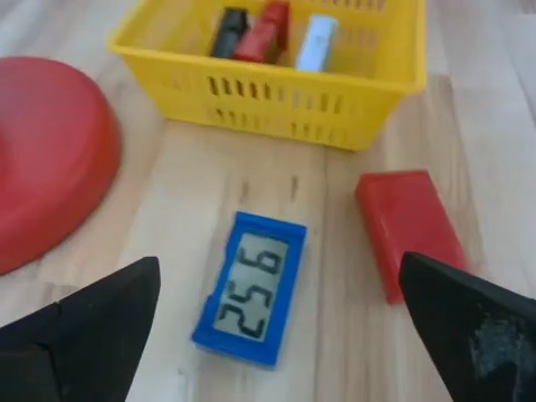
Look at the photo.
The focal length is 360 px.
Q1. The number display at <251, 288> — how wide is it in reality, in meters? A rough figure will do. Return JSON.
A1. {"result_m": 0.03}

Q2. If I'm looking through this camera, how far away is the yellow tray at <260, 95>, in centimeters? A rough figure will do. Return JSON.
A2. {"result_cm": 18}

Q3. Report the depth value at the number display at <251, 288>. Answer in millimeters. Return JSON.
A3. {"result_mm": 154}

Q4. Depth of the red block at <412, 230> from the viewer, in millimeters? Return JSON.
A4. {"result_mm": 162}

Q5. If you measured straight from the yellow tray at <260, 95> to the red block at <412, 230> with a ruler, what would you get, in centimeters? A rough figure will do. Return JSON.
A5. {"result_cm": 10}

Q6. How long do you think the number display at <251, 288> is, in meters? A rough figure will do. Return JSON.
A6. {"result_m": 0.06}

